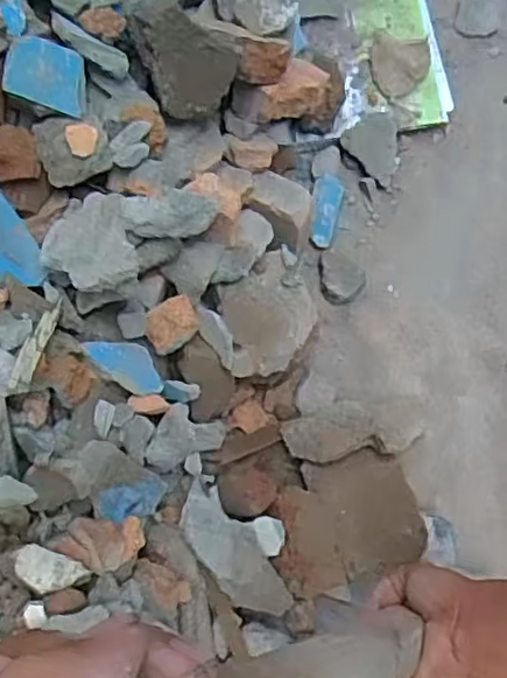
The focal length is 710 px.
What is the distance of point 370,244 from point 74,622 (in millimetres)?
579

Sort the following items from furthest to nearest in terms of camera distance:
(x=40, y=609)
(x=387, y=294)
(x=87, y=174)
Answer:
1. (x=387, y=294)
2. (x=87, y=174)
3. (x=40, y=609)

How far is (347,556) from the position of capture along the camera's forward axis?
0.76m

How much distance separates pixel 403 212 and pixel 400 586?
1.883 feet

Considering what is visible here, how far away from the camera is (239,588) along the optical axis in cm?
71.6

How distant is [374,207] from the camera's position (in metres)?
0.93

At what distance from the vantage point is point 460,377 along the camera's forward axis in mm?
875

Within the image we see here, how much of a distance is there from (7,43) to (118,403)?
34.6 cm

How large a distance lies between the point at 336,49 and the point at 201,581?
2.269 ft

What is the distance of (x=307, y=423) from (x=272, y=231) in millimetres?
228

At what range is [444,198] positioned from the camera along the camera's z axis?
0.94m

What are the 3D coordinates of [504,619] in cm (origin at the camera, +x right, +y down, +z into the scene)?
(13.5, 15.0, 38.0)

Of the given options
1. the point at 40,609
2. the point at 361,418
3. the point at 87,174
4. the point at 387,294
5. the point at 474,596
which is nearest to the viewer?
the point at 474,596

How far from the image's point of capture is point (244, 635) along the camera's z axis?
725mm

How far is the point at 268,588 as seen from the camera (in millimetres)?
710

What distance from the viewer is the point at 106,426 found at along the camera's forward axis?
68.4cm

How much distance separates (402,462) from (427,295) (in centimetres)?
21.7

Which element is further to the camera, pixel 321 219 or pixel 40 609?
pixel 321 219

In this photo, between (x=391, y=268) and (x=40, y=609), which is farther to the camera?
(x=391, y=268)

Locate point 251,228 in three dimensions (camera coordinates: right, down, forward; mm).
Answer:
(-3, -130, 832)

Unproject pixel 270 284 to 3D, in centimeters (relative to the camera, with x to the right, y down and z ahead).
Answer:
(2.0, -6.3, 81.4)

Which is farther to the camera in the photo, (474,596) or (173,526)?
(173,526)

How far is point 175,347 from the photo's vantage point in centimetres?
72.9
